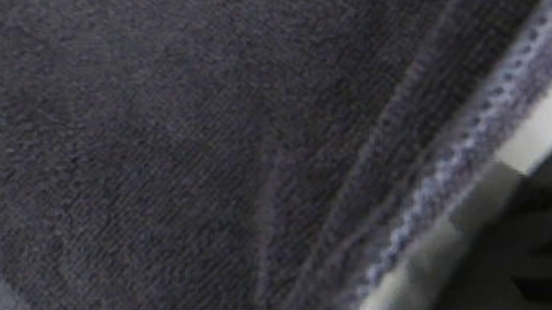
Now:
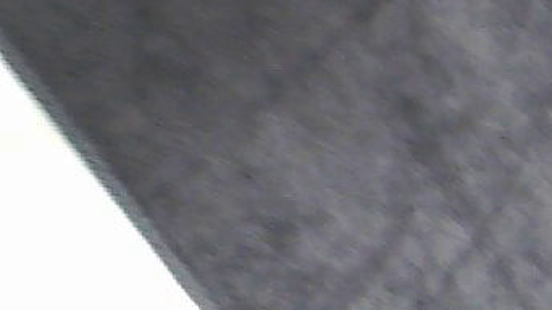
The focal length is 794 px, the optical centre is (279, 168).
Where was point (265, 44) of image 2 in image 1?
out of view
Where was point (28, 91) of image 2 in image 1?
out of view
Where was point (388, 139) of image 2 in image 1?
out of view
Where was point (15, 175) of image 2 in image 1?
out of view
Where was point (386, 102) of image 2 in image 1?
out of view
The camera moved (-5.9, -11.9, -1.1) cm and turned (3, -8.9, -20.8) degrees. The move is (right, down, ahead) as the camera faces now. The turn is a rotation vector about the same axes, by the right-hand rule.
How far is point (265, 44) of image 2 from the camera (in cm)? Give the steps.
In image 1: out of view, so can't triangulate
Estimated depth ≈ 25.8 cm
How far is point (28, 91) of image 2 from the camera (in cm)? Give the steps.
In image 1: out of view, so can't triangulate
Estimated depth ≈ 24.6 cm
